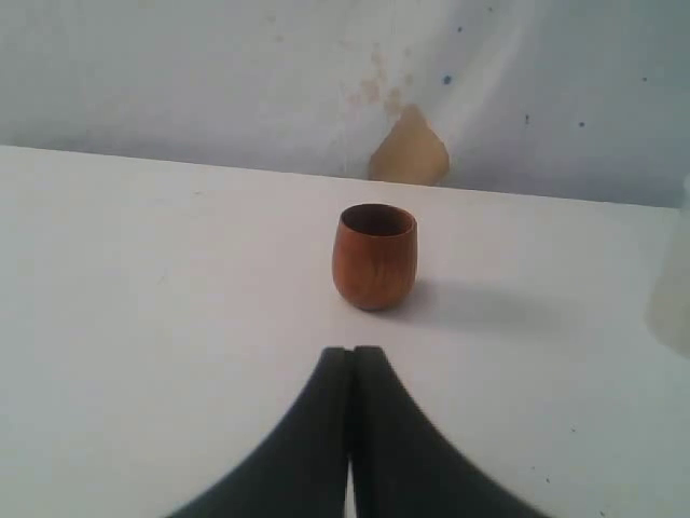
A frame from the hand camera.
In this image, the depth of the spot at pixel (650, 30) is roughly 63.1 centimetres.
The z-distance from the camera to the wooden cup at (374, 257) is 42.2 centimetres.
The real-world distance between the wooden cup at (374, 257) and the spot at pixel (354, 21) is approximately 37.5 centimetres.
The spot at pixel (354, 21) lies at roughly 66.6 centimetres from the camera.
